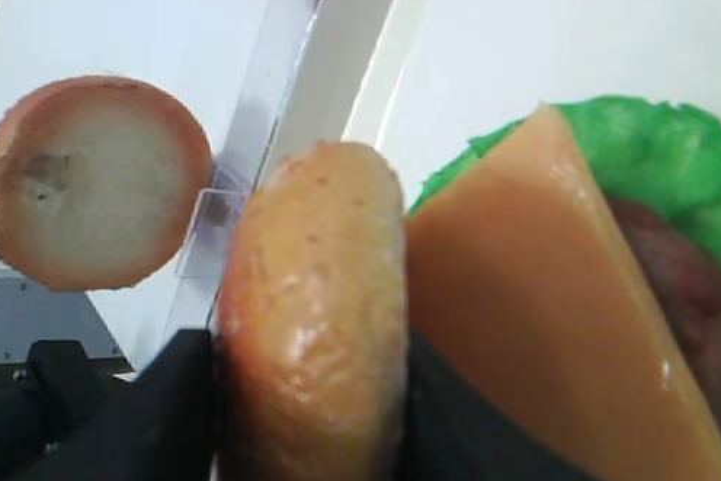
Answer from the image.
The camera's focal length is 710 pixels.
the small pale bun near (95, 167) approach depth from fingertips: 17.4 cm.
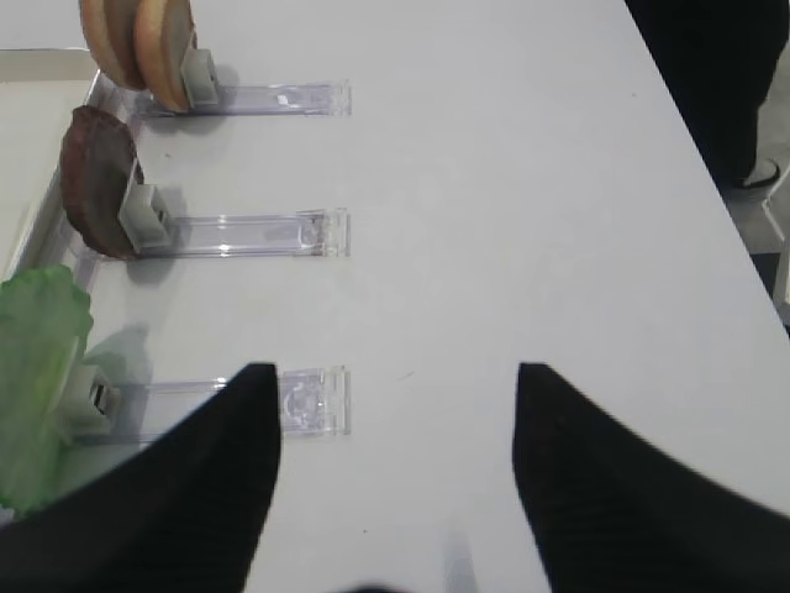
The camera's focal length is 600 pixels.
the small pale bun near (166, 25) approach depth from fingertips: 35.2 cm.
